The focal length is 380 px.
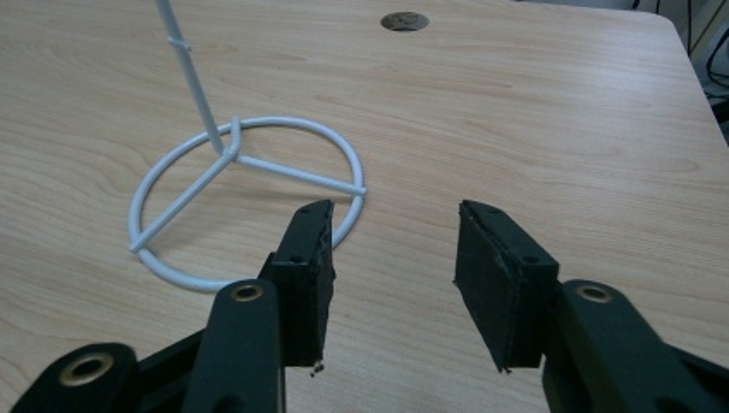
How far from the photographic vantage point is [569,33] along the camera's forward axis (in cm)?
34.6

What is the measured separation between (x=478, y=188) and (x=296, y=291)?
167mm

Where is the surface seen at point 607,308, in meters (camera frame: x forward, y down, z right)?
(0.063, 0.017, 0.041)

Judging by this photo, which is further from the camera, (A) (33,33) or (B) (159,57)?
(A) (33,33)

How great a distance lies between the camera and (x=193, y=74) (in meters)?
0.171

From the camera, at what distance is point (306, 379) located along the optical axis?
150 millimetres

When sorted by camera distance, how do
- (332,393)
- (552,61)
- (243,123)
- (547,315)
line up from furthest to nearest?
(552,61), (243,123), (332,393), (547,315)

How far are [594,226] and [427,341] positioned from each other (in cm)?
11.1

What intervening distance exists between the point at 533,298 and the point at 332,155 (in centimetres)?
18.4

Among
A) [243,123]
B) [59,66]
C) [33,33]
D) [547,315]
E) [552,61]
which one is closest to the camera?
[547,315]

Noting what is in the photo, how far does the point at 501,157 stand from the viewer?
0.234 m

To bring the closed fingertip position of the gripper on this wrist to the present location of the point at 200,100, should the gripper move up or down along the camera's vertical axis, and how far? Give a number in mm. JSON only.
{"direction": "up", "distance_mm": 57}

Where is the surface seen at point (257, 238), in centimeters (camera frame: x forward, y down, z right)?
(19.9, 1.7, -5.7)

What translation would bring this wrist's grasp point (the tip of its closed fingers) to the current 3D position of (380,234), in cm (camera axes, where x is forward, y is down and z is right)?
(8.5, 0.9, 0.0)

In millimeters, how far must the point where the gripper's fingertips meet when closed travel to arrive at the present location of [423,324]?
70

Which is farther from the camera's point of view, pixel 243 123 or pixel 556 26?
pixel 556 26

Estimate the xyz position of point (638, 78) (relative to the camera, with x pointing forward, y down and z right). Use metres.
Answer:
(0.290, -0.100, 0.215)

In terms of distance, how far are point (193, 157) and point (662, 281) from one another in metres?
0.270

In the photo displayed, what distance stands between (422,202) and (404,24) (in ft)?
0.786

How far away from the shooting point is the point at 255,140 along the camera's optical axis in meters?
0.256

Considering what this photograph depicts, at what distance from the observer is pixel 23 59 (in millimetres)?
355

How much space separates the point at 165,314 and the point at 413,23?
1.115 feet

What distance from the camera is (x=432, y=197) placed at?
214 mm

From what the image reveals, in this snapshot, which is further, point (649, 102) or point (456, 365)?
point (649, 102)

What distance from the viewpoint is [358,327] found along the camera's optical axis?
163 mm

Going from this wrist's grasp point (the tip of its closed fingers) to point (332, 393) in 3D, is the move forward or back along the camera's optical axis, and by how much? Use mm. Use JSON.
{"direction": "forward", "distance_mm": 33}

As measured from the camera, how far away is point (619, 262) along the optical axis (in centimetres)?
18.0
